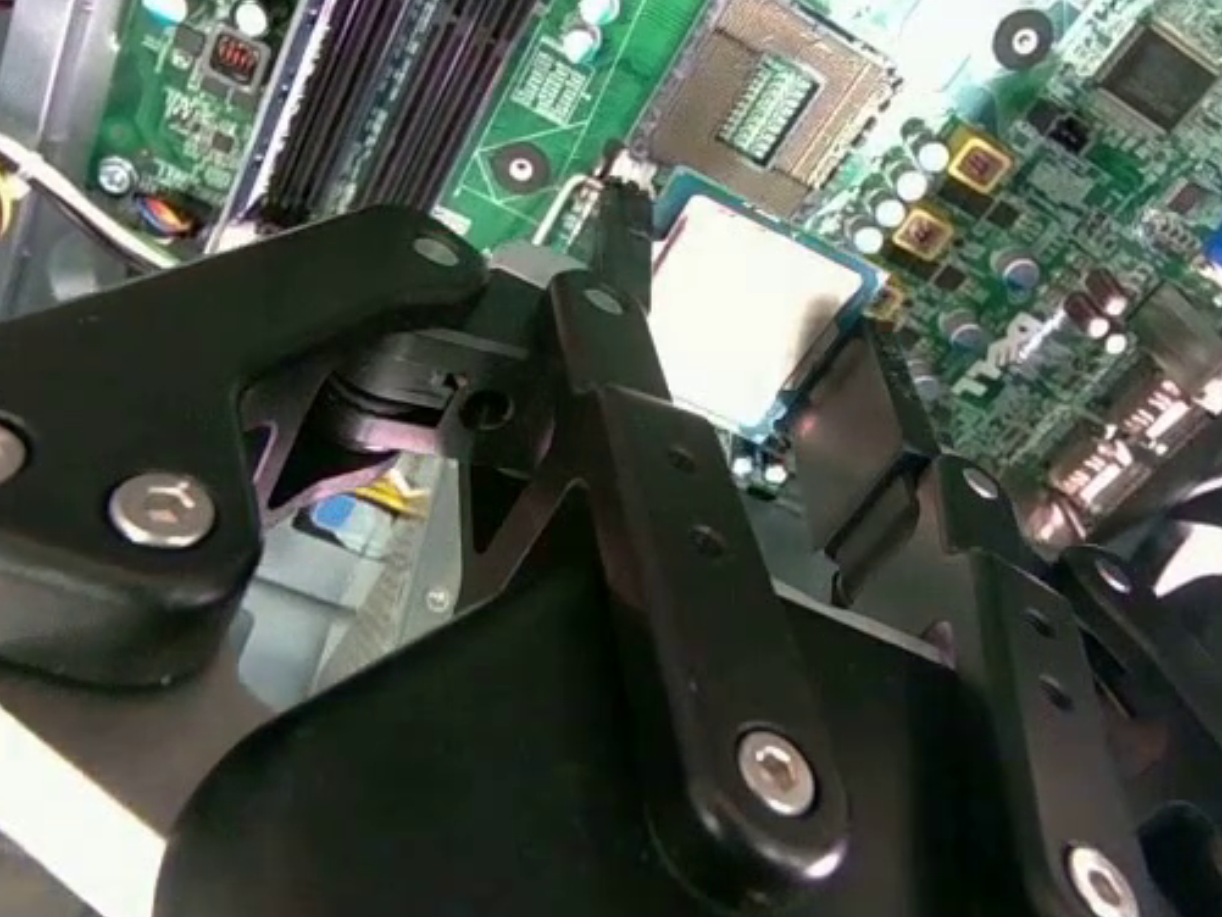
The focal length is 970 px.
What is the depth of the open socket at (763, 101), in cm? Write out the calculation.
True size ≈ 3.9 cm
Opposite edges: (682, 55), (845, 148)
Apparent size = sqrt((845 - 682)^2 + (148 - 55)^2) = 188 px
Depth = focal length * true size / apparent size = 970 * 3.9 / 188 = 20.1 cm
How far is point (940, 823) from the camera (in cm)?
7.4
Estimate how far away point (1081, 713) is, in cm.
8.5
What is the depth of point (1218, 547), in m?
0.181
